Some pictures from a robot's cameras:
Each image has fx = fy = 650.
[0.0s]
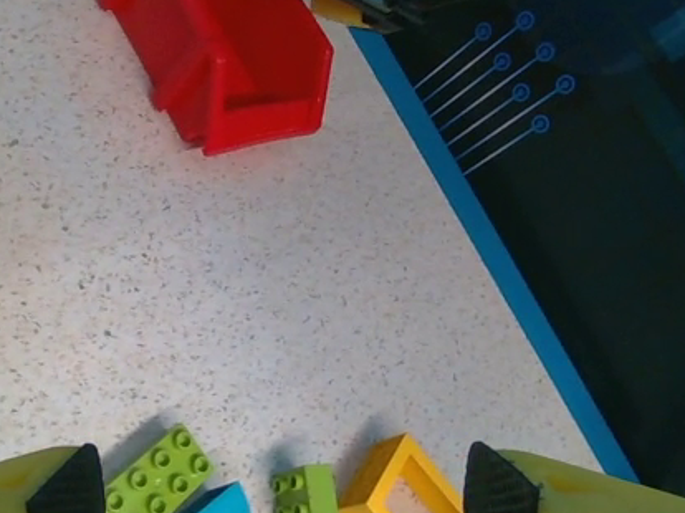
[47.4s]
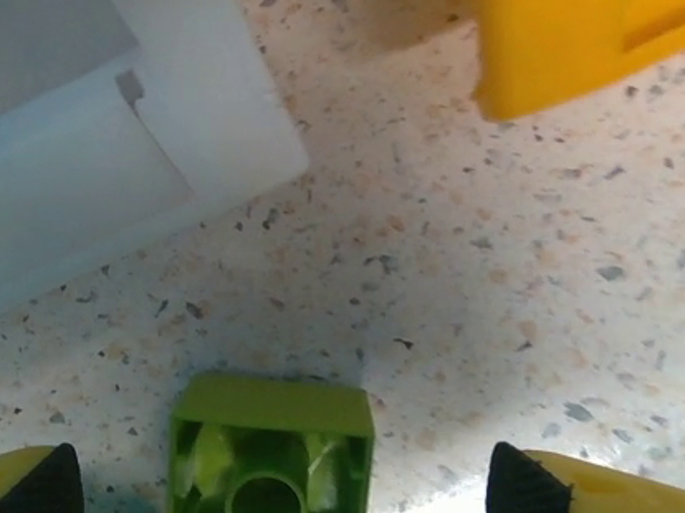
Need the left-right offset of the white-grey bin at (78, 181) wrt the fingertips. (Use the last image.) 2.5 centimetres left
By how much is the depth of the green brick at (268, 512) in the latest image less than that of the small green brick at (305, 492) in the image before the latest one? 25.4 centimetres
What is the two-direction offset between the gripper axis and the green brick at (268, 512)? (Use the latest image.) 0.3 centimetres left, 1.4 centimetres down
